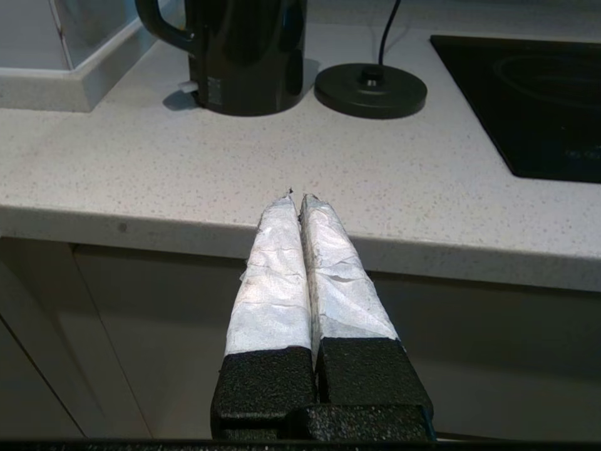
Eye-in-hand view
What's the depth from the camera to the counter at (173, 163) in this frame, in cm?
I'd say 40.2 centimeters.
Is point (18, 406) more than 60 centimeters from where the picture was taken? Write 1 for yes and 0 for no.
0
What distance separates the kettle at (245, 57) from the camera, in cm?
I'd estimate 42.5 centimeters.
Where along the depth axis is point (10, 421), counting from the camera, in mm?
Point (10, 421) sits about 420 millimeters away.
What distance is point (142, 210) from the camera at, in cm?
Looks like 34.1 centimeters.
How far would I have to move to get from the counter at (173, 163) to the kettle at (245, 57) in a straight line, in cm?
My estimate is 13.6 centimeters.
